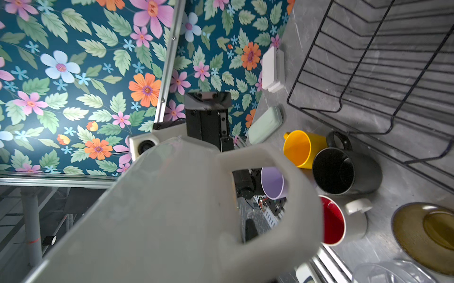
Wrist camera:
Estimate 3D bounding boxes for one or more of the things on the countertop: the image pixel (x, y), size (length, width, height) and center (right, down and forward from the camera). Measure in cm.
1. black mug: [336, 171]; [10.1, 8.1, 9.6]; [23.4, 4.3, 30.1] cm

